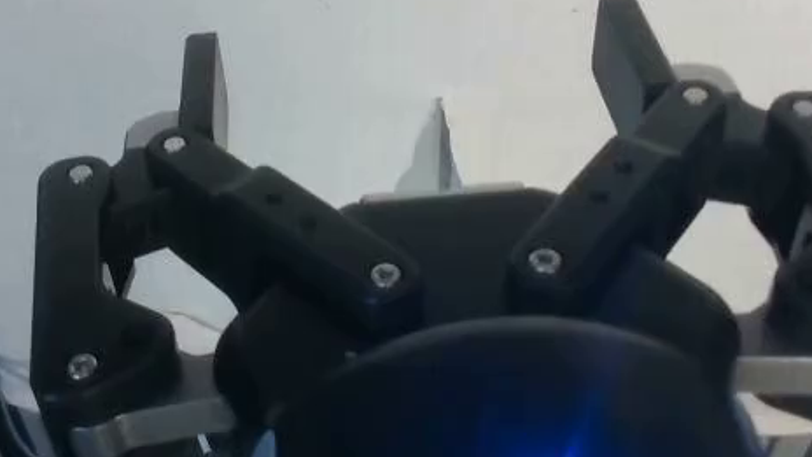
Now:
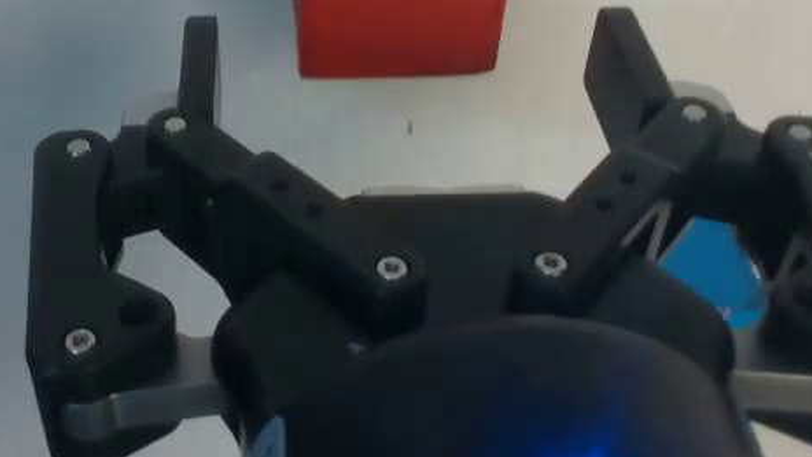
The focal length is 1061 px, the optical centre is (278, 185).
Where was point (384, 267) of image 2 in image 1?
moved
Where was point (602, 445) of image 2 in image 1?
on the gripper
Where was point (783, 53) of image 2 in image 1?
out of view
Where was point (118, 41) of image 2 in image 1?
out of view
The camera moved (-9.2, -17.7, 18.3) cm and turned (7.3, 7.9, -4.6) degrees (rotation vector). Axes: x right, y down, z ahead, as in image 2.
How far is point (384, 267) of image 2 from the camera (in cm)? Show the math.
Match in image 1: it moved, so can't triangulate
Estimated depth ≈ 13.5 cm
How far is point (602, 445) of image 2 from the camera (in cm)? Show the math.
Match in image 1: it moves with the camera, so can't triangulate
Estimated depth ≈ 10.5 cm
